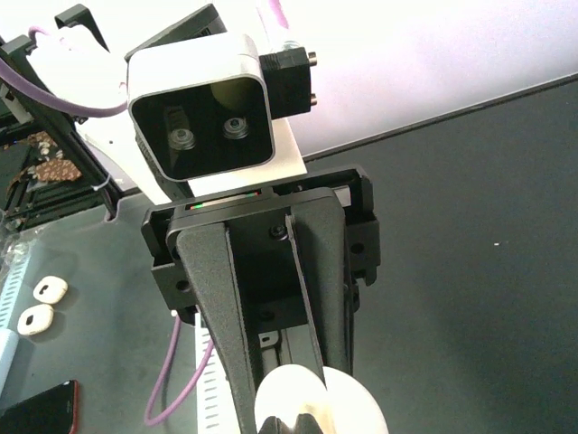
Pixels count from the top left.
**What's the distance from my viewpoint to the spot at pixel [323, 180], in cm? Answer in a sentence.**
The range from the camera to the spot at pixel [323, 180] is 16.8 centimetres.

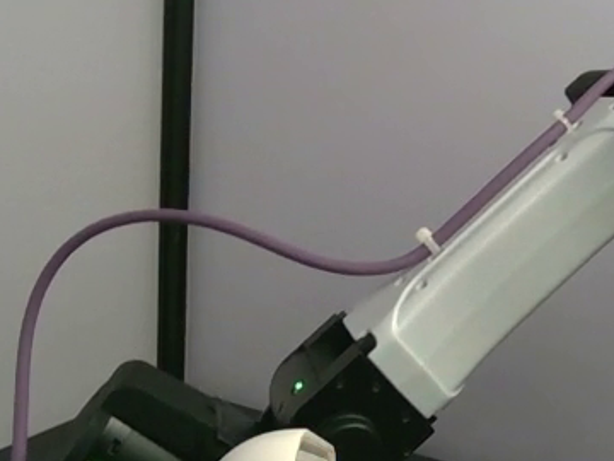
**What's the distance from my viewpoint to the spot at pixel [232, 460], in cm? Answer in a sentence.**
The range from the camera to the spot at pixel [232, 460] is 30.0 centimetres.

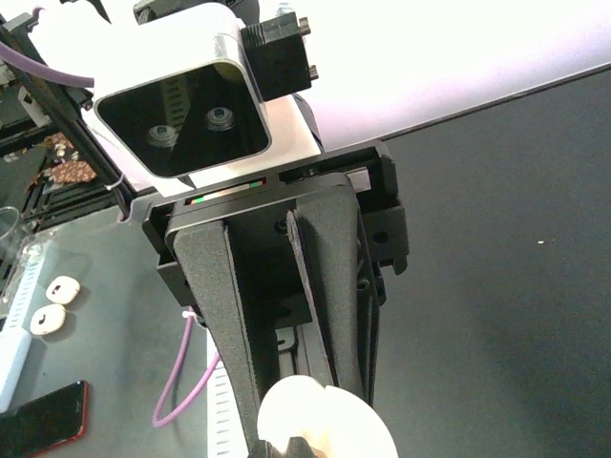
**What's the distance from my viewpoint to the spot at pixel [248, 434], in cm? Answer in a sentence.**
The range from the camera to the spot at pixel [248, 434] is 13.1 centimetres.

